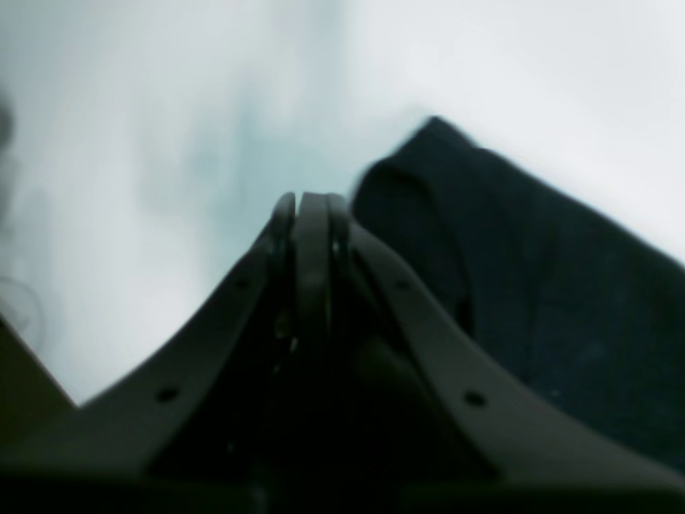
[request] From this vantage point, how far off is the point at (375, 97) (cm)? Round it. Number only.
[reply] 19
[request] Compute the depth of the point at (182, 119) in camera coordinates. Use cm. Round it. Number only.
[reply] 22
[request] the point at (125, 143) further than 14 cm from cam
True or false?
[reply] true
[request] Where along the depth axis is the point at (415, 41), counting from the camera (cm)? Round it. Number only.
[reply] 19
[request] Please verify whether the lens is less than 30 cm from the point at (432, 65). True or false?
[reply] true
